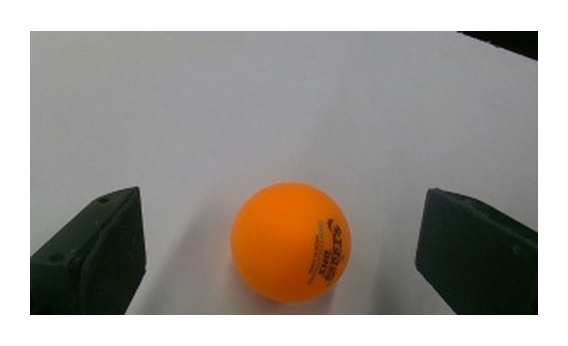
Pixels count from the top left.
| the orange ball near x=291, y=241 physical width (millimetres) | 37 |
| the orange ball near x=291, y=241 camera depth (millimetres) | 107 |
